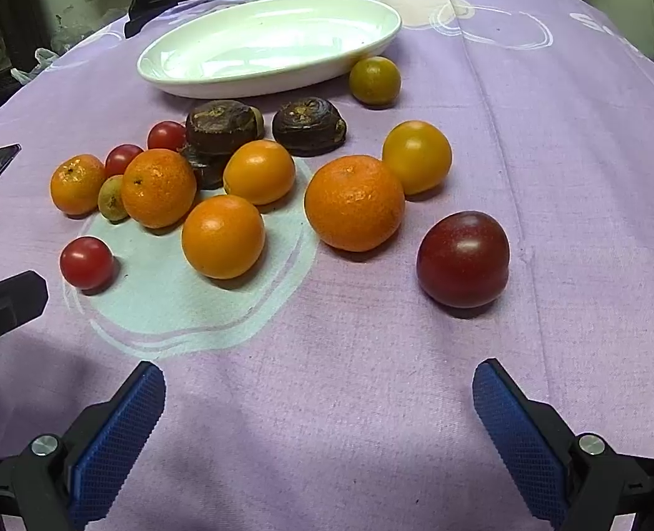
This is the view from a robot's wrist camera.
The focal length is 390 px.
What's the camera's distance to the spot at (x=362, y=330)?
6.1 inches
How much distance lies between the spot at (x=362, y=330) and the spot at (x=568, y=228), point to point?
4.9 inches
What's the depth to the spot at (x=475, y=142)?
8.9 inches
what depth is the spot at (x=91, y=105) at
13.0 inches
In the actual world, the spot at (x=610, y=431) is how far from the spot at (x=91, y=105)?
19.2 inches
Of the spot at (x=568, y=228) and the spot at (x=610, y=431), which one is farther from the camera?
the spot at (x=568, y=228)
